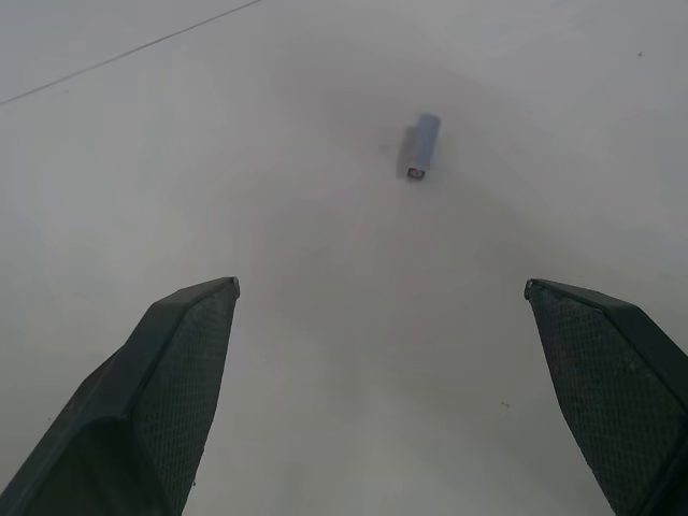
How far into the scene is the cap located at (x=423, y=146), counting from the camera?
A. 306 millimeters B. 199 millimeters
B
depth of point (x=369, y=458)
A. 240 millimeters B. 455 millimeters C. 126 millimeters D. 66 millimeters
C
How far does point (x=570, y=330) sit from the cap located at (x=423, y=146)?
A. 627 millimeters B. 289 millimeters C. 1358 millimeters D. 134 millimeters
D
